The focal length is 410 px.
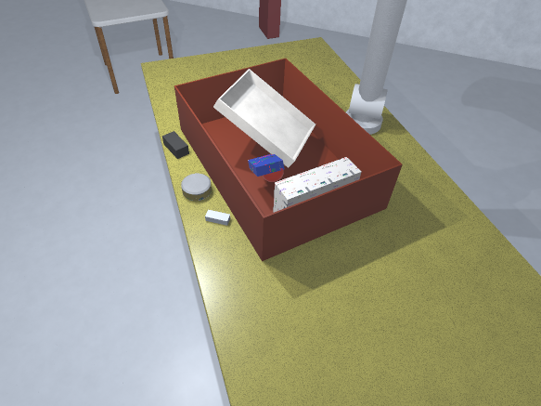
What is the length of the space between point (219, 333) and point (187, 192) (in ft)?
1.360

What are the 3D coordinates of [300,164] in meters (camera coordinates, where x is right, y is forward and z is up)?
(0.093, 1.289, 0.119)

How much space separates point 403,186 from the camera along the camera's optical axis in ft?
4.081

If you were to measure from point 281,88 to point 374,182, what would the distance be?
1.987 ft

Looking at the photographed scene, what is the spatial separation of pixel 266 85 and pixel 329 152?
0.959 feet

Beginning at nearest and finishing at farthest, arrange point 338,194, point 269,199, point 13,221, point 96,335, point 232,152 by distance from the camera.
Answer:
point 338,194 < point 269,199 < point 232,152 < point 96,335 < point 13,221

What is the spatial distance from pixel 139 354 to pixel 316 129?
101.8 centimetres

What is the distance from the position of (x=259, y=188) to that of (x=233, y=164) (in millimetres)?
129

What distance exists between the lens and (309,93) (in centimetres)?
133.4

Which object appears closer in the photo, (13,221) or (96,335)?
(96,335)

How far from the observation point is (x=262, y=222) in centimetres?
93.7

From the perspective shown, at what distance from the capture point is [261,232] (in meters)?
0.969

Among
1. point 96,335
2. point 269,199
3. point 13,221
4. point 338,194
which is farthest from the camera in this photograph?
point 13,221

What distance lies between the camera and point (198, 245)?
107.0cm

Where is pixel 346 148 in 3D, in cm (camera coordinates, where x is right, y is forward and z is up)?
(23.0, 125.0, 16.6)

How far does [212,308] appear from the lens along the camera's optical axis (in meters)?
0.951

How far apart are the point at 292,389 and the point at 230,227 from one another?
17.49 inches

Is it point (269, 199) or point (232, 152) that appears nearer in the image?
point (269, 199)

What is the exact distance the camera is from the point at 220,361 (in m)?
0.870

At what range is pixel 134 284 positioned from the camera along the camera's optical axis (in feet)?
5.503

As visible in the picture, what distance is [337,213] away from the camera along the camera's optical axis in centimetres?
106.3

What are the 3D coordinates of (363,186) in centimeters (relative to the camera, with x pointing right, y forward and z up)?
(23.2, 103.4, 4.2)

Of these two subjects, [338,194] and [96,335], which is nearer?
[338,194]
